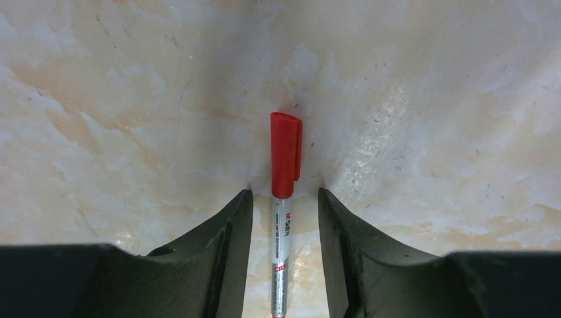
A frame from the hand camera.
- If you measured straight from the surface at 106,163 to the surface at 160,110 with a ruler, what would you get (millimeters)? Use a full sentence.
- distance from the surface at 106,163 to the surface at 160,110 is roughly 44 mm
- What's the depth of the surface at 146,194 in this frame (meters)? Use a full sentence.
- The surface at 146,194 appears at a camera distance of 0.154 m.
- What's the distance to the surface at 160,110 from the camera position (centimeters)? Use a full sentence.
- The estimated depth of the surface at 160,110 from the camera is 13.2 cm.
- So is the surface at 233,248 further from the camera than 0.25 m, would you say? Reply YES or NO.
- NO
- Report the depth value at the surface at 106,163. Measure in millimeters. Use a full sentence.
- The surface at 106,163 sits 146 mm from the camera.
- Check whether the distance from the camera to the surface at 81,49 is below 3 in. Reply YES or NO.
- NO
